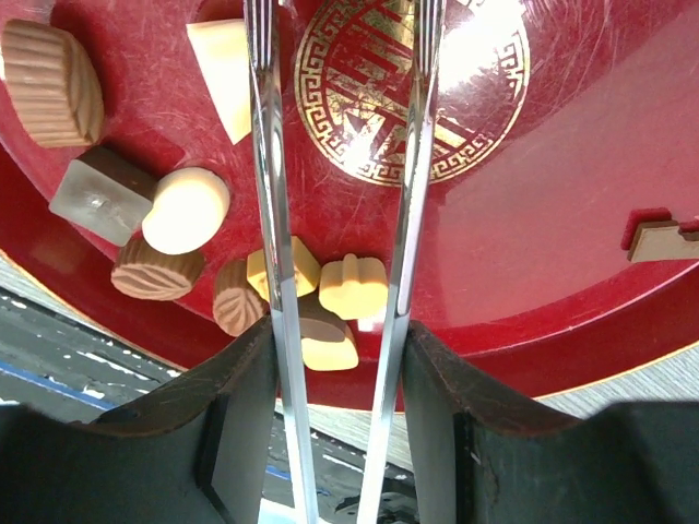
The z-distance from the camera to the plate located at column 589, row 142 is 15.6cm.
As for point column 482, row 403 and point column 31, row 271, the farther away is point column 31, row 271.
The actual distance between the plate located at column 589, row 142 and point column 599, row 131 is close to 0.4cm.
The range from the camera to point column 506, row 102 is 14.7cm.
